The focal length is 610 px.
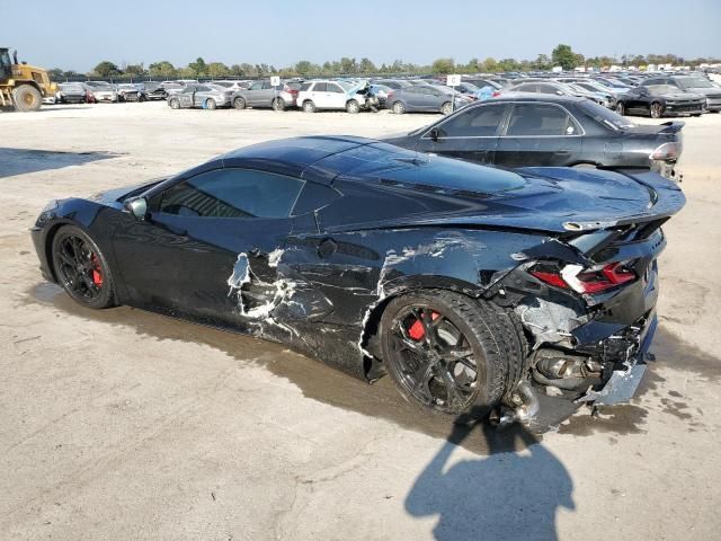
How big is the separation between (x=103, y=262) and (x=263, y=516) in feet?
8.84

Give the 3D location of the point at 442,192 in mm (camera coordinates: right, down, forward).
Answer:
(466, -447, 3457)

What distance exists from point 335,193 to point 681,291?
11.3ft

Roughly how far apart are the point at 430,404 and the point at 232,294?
4.78ft

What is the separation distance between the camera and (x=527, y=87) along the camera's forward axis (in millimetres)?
20766

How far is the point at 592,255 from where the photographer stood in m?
2.91

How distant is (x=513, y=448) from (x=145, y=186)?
3.47 metres

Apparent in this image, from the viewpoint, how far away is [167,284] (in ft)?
13.9

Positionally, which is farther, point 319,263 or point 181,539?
point 319,263

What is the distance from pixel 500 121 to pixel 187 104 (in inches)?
1100

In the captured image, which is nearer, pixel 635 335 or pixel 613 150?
pixel 635 335

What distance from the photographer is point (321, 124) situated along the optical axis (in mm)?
21672

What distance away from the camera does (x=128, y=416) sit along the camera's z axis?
3.43 metres

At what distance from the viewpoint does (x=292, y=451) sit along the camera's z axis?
121 inches

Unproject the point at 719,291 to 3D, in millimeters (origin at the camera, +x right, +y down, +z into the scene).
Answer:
(3112, 181, 5254)

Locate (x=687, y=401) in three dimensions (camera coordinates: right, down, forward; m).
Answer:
(1.88, 0.75, 3.48)

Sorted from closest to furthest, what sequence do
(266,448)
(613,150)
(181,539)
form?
(181,539) < (266,448) < (613,150)

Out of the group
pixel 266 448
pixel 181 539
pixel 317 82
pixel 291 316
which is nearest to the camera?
pixel 181 539

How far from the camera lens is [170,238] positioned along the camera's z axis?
4.14 metres

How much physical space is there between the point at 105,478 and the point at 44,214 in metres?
2.78

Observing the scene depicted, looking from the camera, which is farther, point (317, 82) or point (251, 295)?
point (317, 82)

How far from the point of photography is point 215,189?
4102 millimetres

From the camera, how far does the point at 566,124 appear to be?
7680 mm
